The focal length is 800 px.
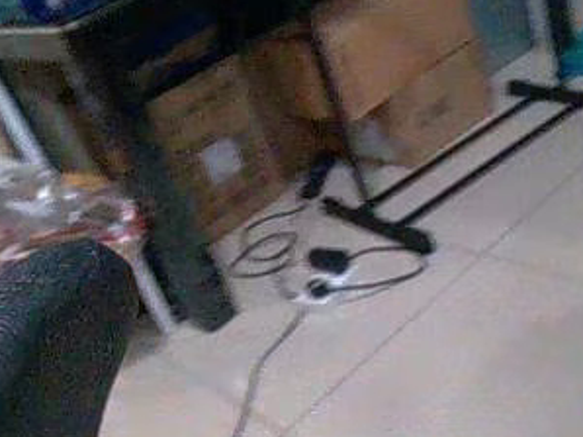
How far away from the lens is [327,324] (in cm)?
153.7

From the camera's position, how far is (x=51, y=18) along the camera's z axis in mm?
1432

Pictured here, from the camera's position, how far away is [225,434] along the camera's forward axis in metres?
1.378

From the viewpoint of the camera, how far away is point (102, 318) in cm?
9.2

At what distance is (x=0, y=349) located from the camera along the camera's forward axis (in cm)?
7.2

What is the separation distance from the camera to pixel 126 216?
1.502 meters

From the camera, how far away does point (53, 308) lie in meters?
0.081

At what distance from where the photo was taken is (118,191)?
5.020 feet

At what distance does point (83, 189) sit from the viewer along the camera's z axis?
1475mm
